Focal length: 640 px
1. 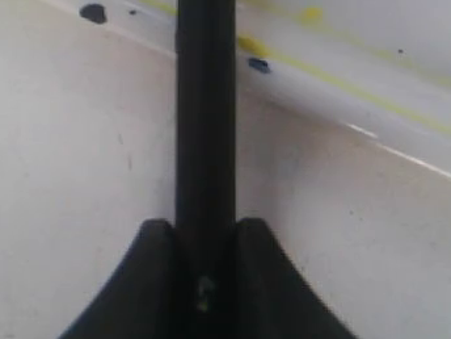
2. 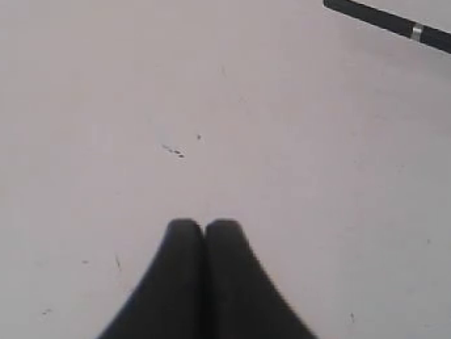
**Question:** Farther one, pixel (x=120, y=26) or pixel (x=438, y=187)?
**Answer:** pixel (x=120, y=26)

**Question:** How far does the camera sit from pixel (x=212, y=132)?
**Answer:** 33.6 cm

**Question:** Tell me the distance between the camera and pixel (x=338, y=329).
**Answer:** 26.1 cm

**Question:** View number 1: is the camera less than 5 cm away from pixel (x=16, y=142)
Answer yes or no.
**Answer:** no

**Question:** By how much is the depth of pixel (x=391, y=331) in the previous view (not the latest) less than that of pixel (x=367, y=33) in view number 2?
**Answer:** 25.8 cm

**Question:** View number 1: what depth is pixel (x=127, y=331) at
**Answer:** 8.2 cm

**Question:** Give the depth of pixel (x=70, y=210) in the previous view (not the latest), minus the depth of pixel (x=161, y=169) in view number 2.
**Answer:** -18.8 cm

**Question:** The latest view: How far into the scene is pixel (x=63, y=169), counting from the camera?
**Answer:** 32.2 cm

